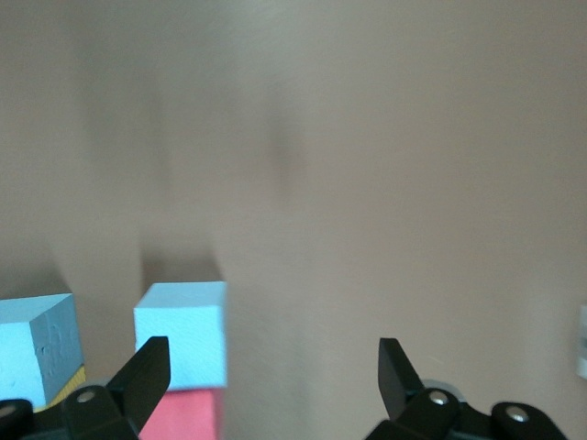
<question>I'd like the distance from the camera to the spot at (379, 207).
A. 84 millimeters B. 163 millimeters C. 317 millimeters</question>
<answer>C</answer>
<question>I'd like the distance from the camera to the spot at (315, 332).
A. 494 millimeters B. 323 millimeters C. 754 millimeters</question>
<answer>B</answer>
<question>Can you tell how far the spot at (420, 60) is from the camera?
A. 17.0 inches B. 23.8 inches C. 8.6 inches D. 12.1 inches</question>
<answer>D</answer>
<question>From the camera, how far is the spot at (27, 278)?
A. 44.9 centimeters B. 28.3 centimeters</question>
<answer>B</answer>
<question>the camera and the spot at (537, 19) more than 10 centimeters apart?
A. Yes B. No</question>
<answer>A</answer>
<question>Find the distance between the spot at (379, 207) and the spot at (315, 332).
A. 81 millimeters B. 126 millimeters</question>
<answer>B</answer>
